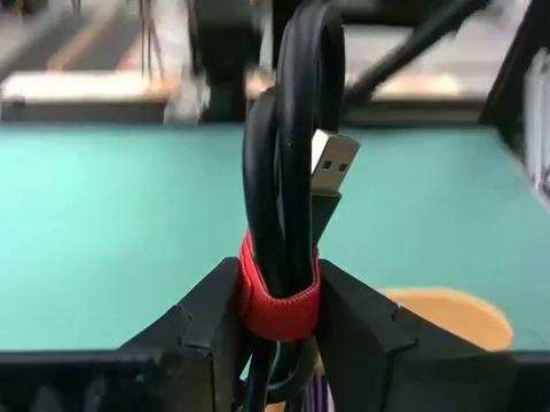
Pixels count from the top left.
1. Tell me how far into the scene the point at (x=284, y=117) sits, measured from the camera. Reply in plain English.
It's 79mm away.
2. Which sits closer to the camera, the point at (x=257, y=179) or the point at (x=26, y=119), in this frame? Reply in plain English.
The point at (x=257, y=179), I think.
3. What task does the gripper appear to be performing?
Holding a bundled cable
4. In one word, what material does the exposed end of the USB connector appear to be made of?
Metal
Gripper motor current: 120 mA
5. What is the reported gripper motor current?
120 mA
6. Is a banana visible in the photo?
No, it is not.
